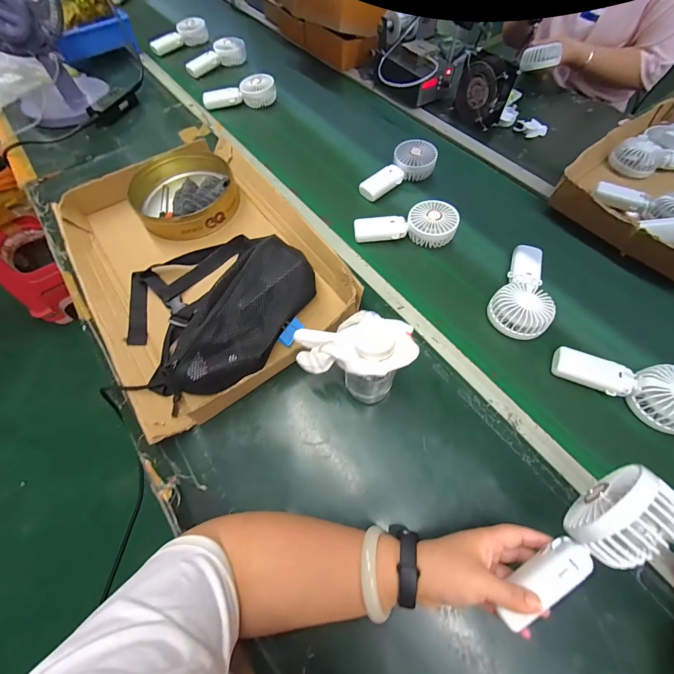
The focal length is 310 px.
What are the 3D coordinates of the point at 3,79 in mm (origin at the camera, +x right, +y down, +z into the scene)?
(-808, -625, 758)

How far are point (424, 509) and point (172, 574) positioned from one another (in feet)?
0.861

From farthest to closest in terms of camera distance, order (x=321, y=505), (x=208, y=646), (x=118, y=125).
1. (x=118, y=125)
2. (x=321, y=505)
3. (x=208, y=646)

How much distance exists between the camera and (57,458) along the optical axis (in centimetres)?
107.3

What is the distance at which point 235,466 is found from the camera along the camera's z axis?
1.308 feet

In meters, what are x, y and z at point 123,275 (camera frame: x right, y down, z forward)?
(-0.380, -0.109, 0.556)

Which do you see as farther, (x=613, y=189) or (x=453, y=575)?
(x=613, y=189)

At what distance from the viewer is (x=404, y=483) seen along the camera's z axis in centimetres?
38.4

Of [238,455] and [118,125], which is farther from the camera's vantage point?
[118,125]

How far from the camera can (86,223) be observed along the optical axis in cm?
58.8

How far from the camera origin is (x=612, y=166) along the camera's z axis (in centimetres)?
66.0

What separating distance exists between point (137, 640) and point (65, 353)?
1593mm

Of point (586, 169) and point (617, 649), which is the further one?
point (586, 169)

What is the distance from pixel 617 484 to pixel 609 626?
168mm

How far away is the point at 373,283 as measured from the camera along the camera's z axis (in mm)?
532

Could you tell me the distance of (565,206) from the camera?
1.891ft

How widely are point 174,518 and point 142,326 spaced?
283mm

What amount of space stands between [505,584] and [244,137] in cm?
91.3

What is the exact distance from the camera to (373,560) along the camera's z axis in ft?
0.969

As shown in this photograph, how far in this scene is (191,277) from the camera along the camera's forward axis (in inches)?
20.84

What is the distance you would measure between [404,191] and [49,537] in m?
1.418

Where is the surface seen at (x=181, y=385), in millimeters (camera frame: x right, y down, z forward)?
(-208, 66, 420)

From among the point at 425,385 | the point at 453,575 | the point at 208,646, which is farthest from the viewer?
the point at 425,385
